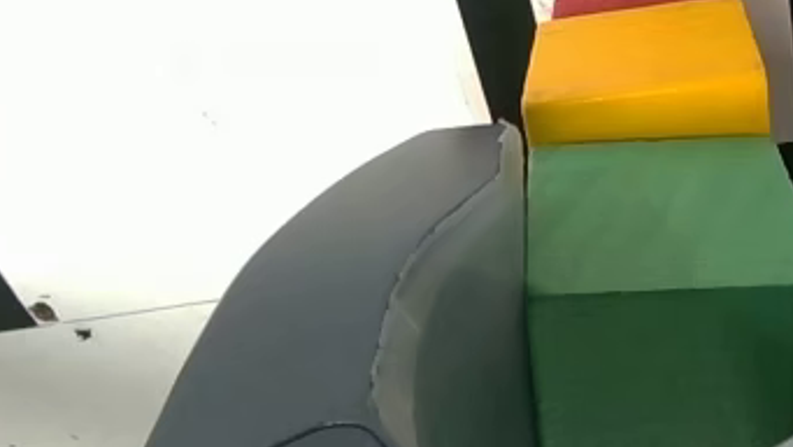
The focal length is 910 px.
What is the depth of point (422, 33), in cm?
23.2
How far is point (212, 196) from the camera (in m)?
0.266
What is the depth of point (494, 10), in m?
0.227
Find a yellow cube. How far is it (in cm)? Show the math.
Location: (684, 89)
Opposite edges: (527, 78), (761, 64)
Size in the image = √((761 - 527)² + (78 - 64)²) = 234 px
Real size ≈ 3.9 cm
Distance from the camera = focal length · real size / size in the image = 910 · 3.9 / 234 = 15.2 cm
